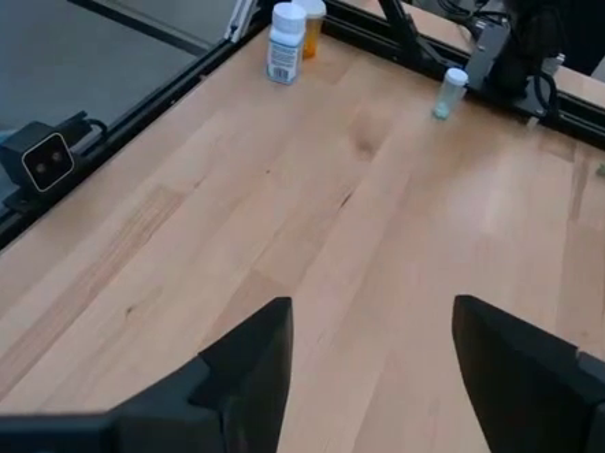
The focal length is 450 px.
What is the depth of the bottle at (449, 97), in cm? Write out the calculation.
Actual size ≈ 6.4 cm
Edges: (443, 118), (459, 69)
Size in the image = √((459 − 443)² + (118 − 69)²) = 52 px
Depth = focal length × actual size / size in the image = 450 × 6.4 / 52 = 55.4 cm
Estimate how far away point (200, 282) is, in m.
0.39
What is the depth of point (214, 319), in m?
0.37
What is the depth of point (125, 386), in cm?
32.5
